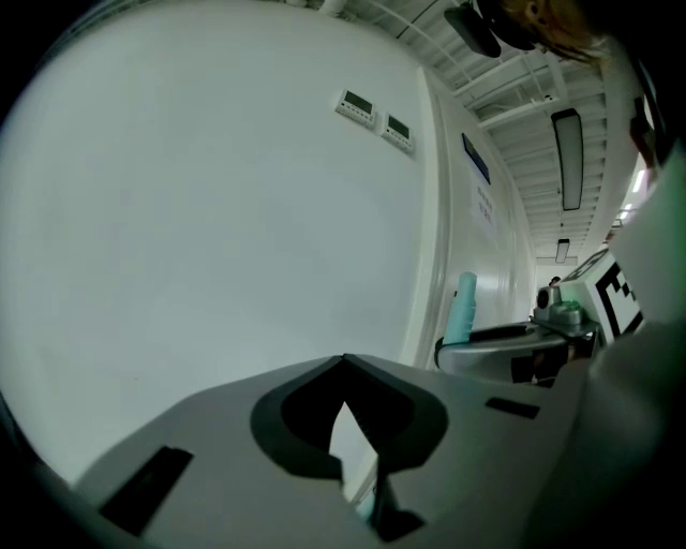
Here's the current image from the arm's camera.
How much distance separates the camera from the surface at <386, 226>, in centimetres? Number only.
29.9
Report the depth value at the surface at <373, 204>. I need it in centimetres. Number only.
28.5
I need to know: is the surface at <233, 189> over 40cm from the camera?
nope
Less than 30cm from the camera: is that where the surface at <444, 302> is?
nope
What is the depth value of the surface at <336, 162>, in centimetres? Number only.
25.0
